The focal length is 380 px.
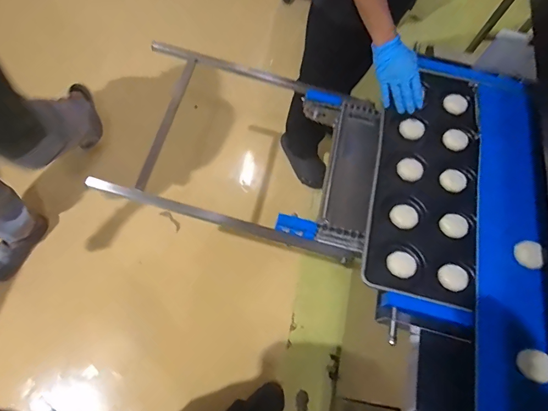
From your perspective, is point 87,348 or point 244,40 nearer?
point 87,348

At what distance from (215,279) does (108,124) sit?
90.6cm

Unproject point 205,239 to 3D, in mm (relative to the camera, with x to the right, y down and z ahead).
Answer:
(-281, 138, 1519)

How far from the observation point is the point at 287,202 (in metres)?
1.634

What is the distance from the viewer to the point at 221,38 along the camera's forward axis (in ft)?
6.441

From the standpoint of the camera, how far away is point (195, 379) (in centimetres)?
134.2

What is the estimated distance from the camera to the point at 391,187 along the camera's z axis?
0.896 meters

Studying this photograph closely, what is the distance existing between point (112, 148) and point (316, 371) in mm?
1325

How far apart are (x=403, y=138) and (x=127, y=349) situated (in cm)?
122.1

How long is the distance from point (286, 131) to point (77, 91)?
861mm

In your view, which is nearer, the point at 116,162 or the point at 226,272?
the point at 226,272

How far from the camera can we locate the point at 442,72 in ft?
3.226

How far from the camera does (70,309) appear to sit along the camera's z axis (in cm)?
141.3

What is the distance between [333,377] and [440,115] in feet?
2.900

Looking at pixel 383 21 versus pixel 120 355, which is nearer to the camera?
pixel 383 21

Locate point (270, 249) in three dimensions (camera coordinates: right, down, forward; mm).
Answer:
(-18, 179, 1520)

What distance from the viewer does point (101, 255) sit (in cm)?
146.8

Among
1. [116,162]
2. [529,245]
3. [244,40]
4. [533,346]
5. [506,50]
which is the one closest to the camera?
[533,346]

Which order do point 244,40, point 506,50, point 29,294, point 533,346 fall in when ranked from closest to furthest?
point 533,346 < point 506,50 < point 29,294 < point 244,40

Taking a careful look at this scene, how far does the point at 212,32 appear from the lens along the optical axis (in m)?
1.932

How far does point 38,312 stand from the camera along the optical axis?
138.4 cm

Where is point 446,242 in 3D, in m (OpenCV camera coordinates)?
(0.366, 0.078, 0.836)

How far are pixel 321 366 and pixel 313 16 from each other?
114.2 centimetres
